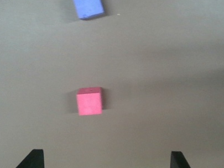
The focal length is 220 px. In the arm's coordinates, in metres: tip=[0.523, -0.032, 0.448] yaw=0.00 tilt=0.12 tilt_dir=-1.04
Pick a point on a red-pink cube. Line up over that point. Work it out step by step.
Red-pink cube: pixel (90, 101)
Where the gripper would land: (107, 73)
Offset right in the picture ≈ -0.047 m
Offset up in the picture ≈ -0.065 m
Picture right, in the arm's axes = (cos(yaw), sin(yaw)) = (cos(0.00), sin(0.00)) = (1.000, 0.000)
Picture up, in the arm's axes = (-sin(yaw), cos(yaw)) = (0.000, 1.000)
Move = offset right * picture right + offset up * picture up = -0.047 * (1.000, 0.000) + (-0.065) * (0.000, 1.000) = (-0.047, -0.065) m
New position = tip + move = (0.523, -0.032) + (-0.047, -0.065) = (0.476, -0.097) m
Distance to move = sqrt((-0.047)^2 + (-0.065)^2) = 0.080 m
Lined up before the move (within 0.02 m)? 0.080 >= 0.02, so no
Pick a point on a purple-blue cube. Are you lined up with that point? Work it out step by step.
Purple-blue cube: pixel (87, 2)
Where the gripper would land: (107, 73)
Offset right in the picture ≈ -0.042 m
Offset up in the picture ≈ 0.182 m
Picture right, in the arm's axes = (cos(yaw), sin(yaw)) = (cos(0.00), sin(0.00)) = (1.000, 0.000)
Picture up, in the arm's axes = (-sin(yaw), cos(yaw)) = (0.000, 1.000)
Move = offset right * picture right + offset up * picture up = -0.042 * (1.000, 0.000) + 0.182 * (0.000, 1.000) = (-0.042, 0.182) m
New position = tip + move = (0.523, -0.032) + (-0.042, 0.182) = (0.481, 0.150) m
Distance to move = sqrt((-0.042)^2 + 0.182^2) = 0.187 m
Lined up (within 0.02 m)? 0.187 >= 0.02, so no
